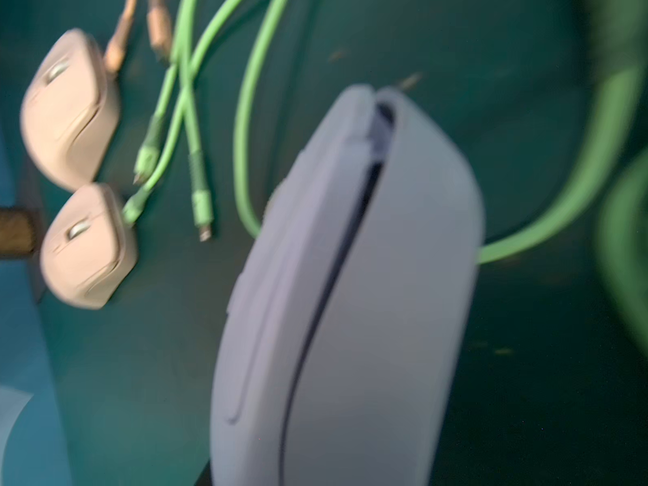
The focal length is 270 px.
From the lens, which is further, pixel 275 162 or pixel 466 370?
pixel 275 162

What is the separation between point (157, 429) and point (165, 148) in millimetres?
181

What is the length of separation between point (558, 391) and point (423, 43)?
0.088 meters

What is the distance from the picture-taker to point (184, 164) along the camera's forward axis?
0.141 meters

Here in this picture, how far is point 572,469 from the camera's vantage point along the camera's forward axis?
0.066 metres

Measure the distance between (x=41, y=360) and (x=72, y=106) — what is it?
42.2 centimetres

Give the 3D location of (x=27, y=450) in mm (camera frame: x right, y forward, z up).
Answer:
(-419, 318, -273)

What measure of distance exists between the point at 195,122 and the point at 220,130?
1.9cm

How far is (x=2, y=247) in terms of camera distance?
283 mm

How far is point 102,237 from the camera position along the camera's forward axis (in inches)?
5.94

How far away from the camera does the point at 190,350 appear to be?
0.487 feet

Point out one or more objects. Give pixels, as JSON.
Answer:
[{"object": "lavender wireless mouse", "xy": [353, 294]}]

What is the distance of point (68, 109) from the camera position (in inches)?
6.11

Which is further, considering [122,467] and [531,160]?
[122,467]

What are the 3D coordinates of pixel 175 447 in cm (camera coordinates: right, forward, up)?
(-10.0, 16.4, -12.9)

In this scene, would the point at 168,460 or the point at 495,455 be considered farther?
the point at 168,460

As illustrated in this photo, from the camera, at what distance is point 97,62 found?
0.510 ft

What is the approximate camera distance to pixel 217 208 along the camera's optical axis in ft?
0.422
